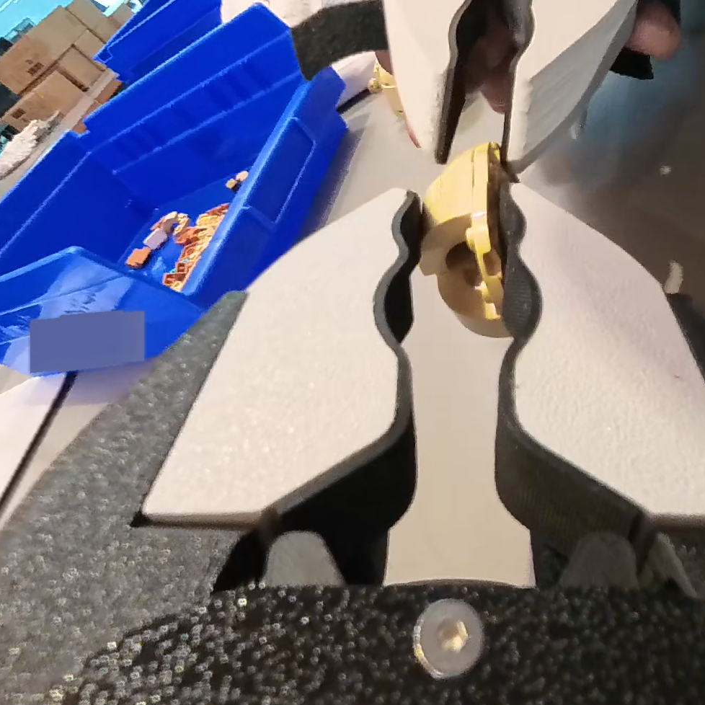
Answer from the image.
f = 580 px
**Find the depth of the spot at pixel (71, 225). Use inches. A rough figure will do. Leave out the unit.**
22

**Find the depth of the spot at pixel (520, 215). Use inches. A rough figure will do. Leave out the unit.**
4

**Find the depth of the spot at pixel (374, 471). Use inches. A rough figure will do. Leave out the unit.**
3

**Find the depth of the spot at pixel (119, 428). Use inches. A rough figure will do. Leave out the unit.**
3

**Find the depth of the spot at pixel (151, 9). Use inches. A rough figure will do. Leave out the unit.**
29

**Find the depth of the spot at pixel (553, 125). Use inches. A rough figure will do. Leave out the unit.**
5

